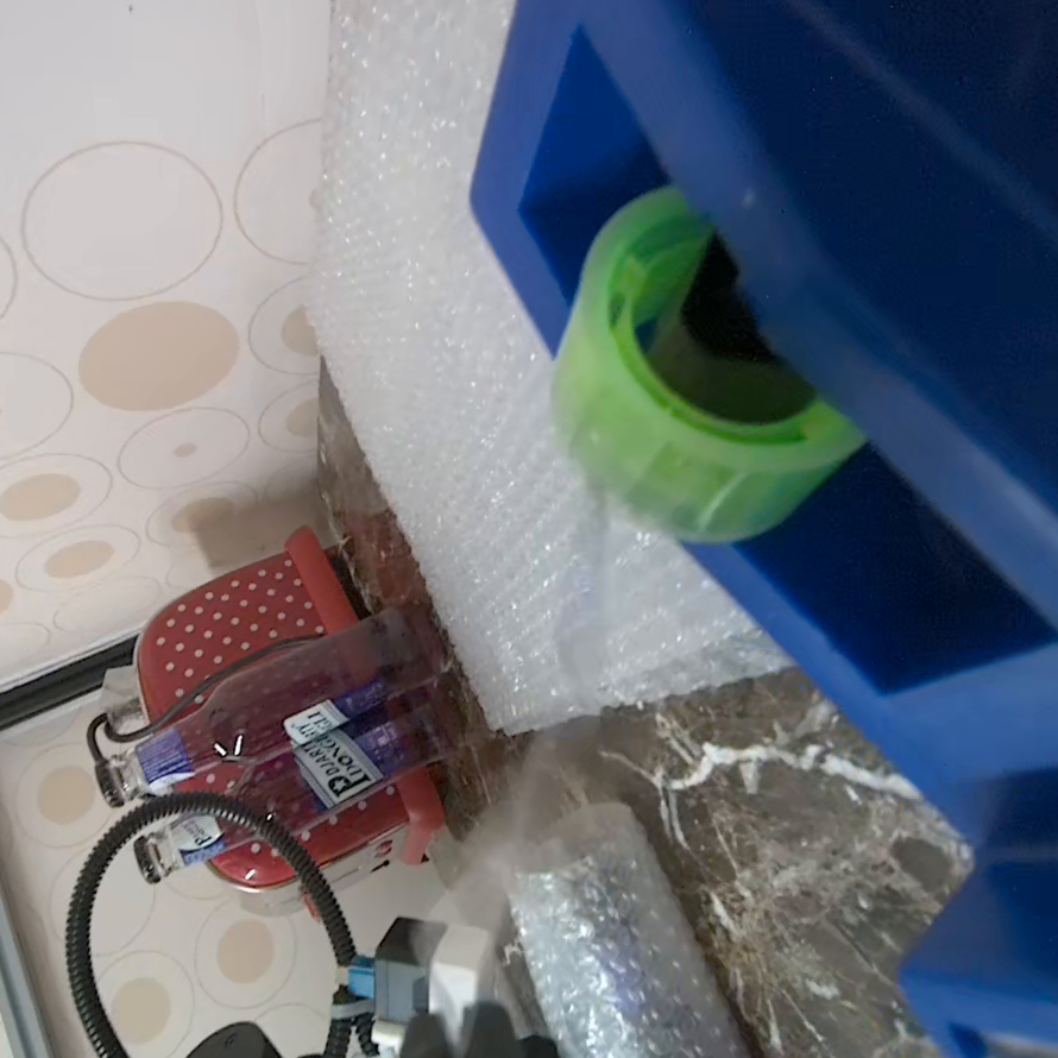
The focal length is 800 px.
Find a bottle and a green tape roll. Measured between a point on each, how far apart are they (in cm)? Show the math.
Bottle: at (276, 700), depth ≈ 48.1 cm
Green tape roll: at (712, 477), depth ≈ 9.8 cm
Gap in the image plane ≈ 15.8 cm
Depth gap = 48.1 - 9.8 = 38.3 cm
Straight-line distance = √(gap in the image plane² + depth gap²) = √(15.8² + 38.3²) = 41.4 cm
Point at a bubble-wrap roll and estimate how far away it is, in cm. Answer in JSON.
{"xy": [624, 988], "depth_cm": 29.8}
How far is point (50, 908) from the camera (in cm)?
83.7
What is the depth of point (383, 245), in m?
0.34
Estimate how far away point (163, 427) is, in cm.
60.3
